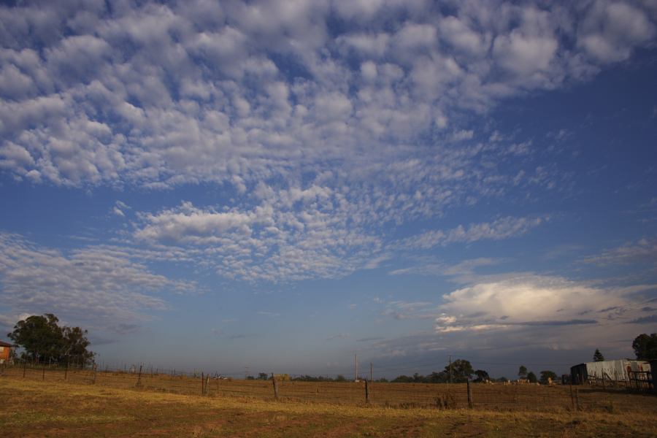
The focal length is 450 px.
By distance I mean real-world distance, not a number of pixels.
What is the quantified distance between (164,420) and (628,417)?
66.6 feet

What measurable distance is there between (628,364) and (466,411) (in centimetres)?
5195

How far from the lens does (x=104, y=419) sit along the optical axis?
18812mm

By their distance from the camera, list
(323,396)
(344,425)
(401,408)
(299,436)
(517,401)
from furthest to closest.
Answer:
(323,396) > (517,401) > (401,408) > (344,425) > (299,436)

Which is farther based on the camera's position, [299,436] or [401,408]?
[401,408]

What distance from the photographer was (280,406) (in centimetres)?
2611

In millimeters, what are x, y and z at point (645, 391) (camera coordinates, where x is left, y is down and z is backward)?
(-29639, 16133, -42188)

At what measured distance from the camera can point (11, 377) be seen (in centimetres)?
4731

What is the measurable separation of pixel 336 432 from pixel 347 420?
371 cm

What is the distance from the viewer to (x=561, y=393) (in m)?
43.1

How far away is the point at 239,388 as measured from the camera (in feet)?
184

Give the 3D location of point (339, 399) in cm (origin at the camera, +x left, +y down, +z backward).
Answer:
(-87, 1481, -3700)

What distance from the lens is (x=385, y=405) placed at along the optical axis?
89.2 feet

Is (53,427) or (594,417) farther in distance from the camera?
(594,417)

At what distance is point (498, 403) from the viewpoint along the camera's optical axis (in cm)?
3297

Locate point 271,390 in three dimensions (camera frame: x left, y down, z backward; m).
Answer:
(6.63, 20.13, -52.88)

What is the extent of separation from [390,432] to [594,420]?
28.6ft

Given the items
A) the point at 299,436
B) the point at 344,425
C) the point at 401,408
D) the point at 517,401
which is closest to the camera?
the point at 299,436

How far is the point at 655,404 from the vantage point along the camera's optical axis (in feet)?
103

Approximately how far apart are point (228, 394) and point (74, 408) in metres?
19.4

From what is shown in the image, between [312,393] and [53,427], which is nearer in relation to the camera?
[53,427]

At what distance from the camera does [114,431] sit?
16.0 meters

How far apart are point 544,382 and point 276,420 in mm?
72280
